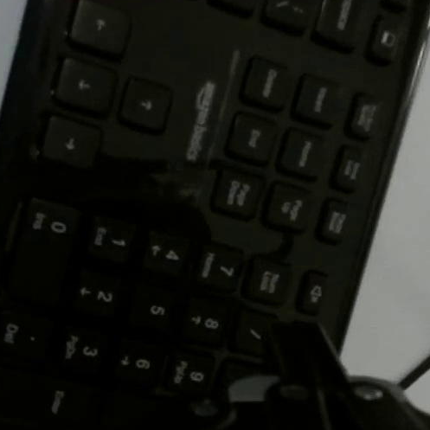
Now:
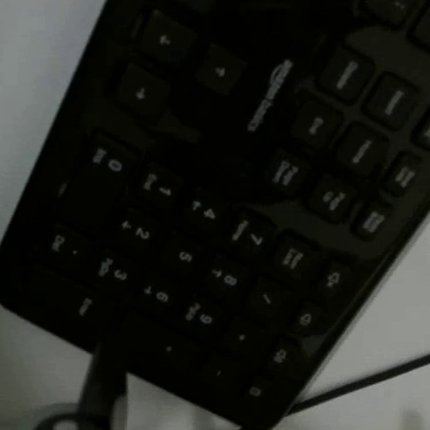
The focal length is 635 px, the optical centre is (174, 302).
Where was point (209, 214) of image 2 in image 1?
[172, 256]
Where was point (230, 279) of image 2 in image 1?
[211, 323]
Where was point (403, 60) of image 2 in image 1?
[315, 60]
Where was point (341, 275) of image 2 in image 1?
[322, 287]
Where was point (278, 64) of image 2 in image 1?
[201, 87]
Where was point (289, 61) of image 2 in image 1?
[211, 83]
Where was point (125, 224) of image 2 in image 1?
[83, 291]
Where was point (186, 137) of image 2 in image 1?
[127, 181]
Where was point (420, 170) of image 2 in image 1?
[363, 160]
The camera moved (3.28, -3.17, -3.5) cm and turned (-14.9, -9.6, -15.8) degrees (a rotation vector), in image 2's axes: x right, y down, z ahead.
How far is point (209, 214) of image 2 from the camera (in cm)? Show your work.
In image 1: (172, 256)
Lens distortion: small
With the camera's turn undone = (172, 256) rotated by (14.9, 9.6, 15.8) degrees = (319, 99)
Disparity in y = 99 - 214 = -115 px
Pixels from centre = 99 - 302 = -203 px
Depth = (focal length * move down - pixels from centre * move ahead) / disparity = (635 * (-3.17) - (-203) * (-3.5)) / (-115) = (-2012.95 - 710.5) / (-115) = -2723.45 / (-115) = 23.7 cm
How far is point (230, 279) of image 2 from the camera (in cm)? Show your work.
In image 1: (211, 323)
Lens distortion: small
With the camera's turn undone = (211, 323) rotated by (14.9, 9.6, 15.8) degrees = (337, 181)
Disparity in x = 337 - 230 = 107 px
Pixels from centre = 337 - 174 = 163 px
Depth = (focal length * move right - pixels from centre * move ahead) / disparity = (635 * 3.28 - 163 * (-3.5)) / 107 = (2082.8 - (-570.5)) / 107 = 2653.3 / 107 = 24.8 cm
